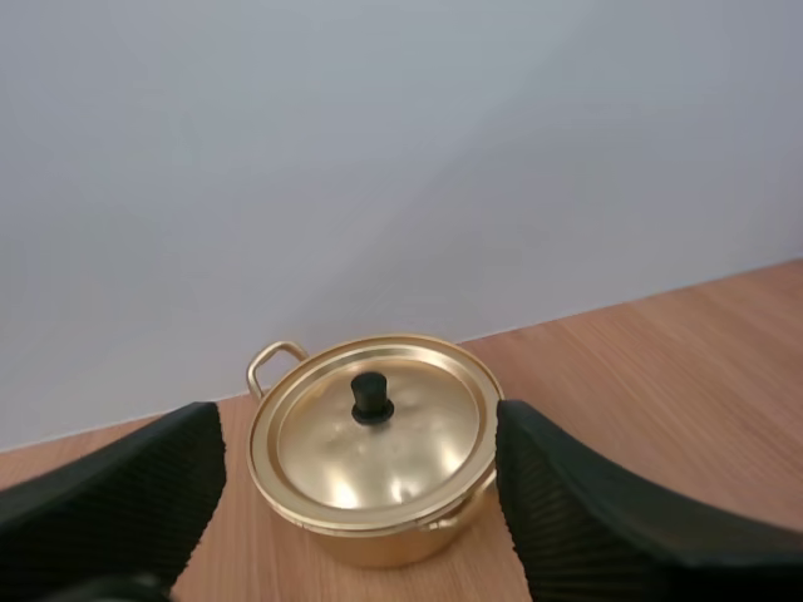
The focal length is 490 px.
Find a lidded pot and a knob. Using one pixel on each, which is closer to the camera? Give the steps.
Lidded pot: at (377, 542), depth ≈ 27.1 cm
Knob: at (368, 394), depth ≈ 30.3 cm
Compare the depths: 27.1 < 30.3
Answer: lidded pot
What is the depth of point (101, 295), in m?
0.39
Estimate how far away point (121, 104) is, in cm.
32.6
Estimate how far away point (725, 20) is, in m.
0.40
